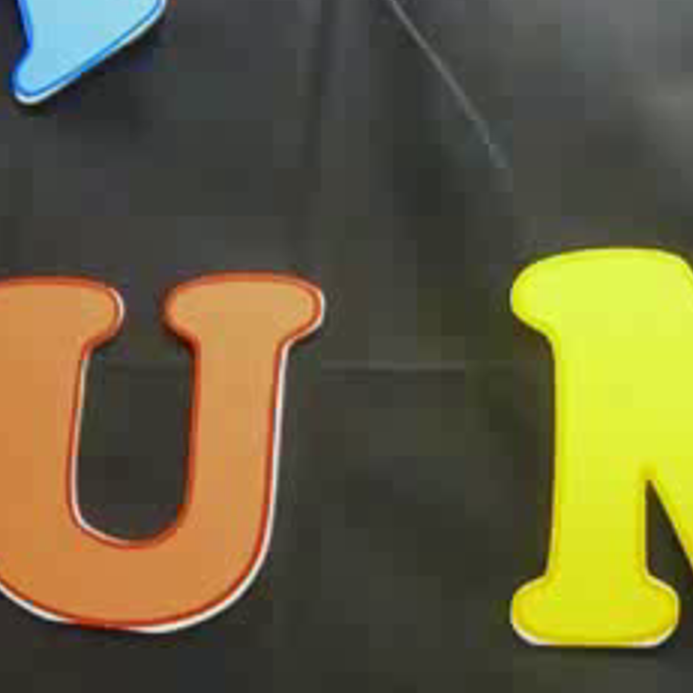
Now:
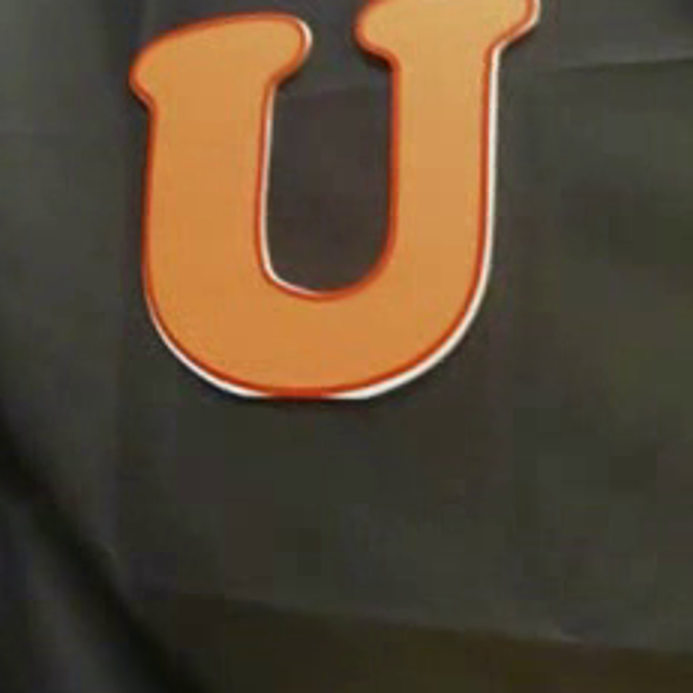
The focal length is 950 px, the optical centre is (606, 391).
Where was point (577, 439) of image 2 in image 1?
[334, 676]
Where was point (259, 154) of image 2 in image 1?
[72, 411]
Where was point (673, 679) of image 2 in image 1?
out of view
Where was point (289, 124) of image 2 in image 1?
[100, 387]
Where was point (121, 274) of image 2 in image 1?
out of view
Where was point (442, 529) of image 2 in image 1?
out of view
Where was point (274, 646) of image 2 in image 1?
out of view
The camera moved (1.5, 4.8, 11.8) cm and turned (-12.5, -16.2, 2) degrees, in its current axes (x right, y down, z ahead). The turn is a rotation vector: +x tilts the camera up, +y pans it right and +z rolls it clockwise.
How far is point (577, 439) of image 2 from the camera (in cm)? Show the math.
Same point in image 1: (334, 676)
Lens distortion: too large to triangulate
Estimated depth ≈ 47.8 cm
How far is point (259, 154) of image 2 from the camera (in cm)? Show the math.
Same point in image 1: (72, 411)
Lens distortion: too large to triangulate
Estimated depth ≈ 51.6 cm
